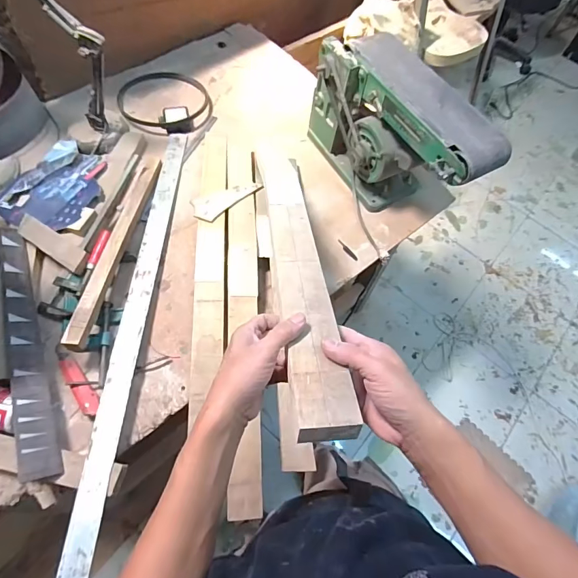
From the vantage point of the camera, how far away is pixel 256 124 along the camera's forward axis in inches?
41.33

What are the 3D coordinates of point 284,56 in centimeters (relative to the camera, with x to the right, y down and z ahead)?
(-1.3, -70.3, 119.1)

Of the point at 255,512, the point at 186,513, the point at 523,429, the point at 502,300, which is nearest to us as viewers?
the point at 186,513

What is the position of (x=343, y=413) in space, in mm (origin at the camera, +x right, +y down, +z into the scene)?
(51, 115, 361)

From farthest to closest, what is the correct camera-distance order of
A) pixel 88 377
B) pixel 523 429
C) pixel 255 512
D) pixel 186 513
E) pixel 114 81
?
pixel 523 429 > pixel 114 81 > pixel 88 377 > pixel 255 512 > pixel 186 513

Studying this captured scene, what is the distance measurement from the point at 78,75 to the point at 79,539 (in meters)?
1.04

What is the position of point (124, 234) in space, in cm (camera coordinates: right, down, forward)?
(-34.7, -11.5, 82.6)

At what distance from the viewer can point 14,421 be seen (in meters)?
0.63

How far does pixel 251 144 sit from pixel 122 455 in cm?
76.3

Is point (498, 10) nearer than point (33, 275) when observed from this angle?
No

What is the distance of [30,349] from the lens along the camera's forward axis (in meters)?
0.71

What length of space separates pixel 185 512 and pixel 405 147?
0.75 m

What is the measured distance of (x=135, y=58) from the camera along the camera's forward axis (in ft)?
3.50

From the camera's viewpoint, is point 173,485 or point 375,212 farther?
point 375,212

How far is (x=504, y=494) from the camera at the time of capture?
359 millimetres

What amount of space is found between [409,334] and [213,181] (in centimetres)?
104.8

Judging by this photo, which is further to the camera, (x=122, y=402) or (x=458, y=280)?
(x=458, y=280)

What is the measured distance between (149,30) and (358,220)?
75.4cm

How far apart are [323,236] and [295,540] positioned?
2.140 ft

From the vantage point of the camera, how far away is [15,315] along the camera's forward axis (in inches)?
28.40

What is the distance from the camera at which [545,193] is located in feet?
6.20

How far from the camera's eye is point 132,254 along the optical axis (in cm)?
84.3

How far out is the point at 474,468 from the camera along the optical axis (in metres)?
0.36
